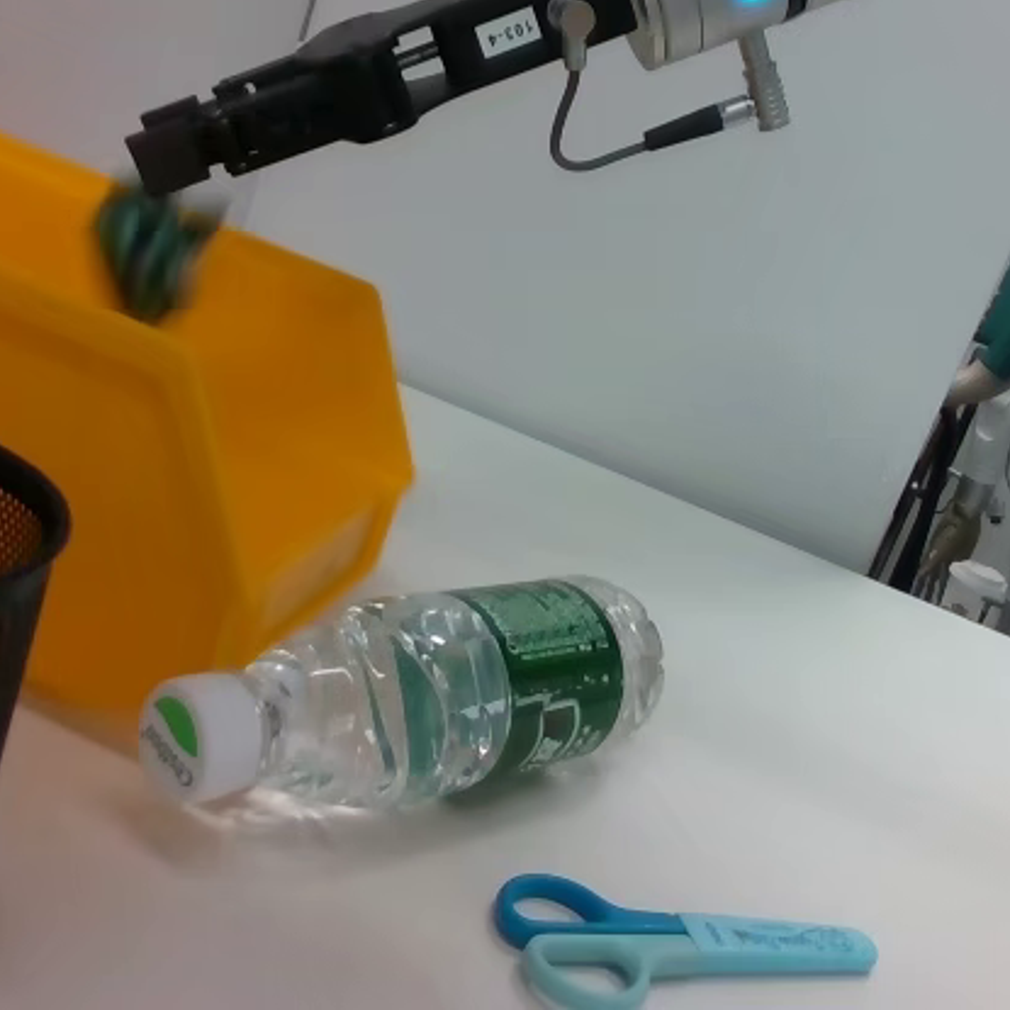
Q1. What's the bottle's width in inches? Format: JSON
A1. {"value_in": 2.4}

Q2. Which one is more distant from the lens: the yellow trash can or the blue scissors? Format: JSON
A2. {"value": "yellow trash can"}

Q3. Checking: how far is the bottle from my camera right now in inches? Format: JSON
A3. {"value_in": 16.4}

